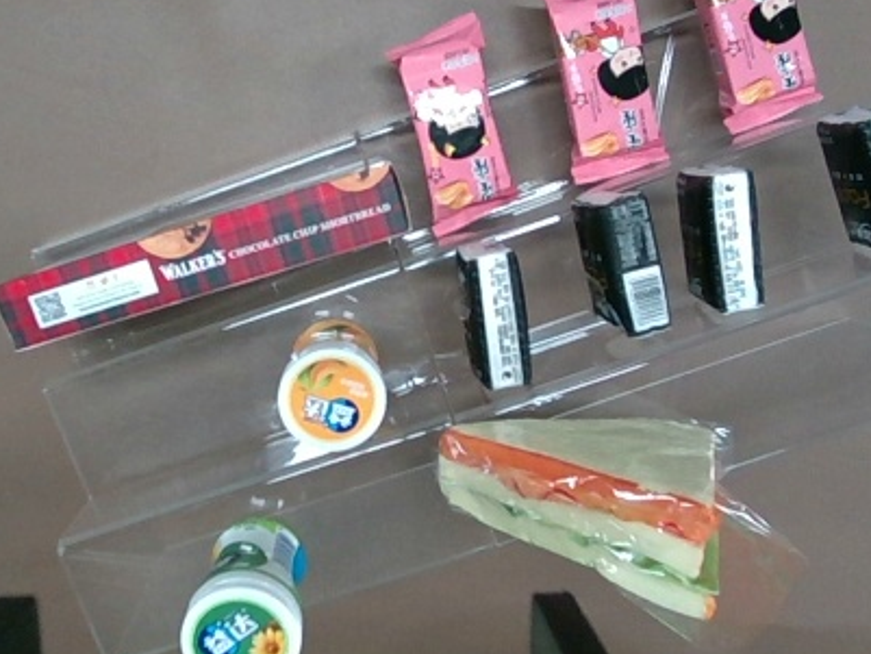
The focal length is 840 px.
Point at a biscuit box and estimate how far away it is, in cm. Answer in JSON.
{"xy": [348, 214], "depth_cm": 46.4}
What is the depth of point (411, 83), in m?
0.496
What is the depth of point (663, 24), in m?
0.549
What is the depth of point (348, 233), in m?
0.467
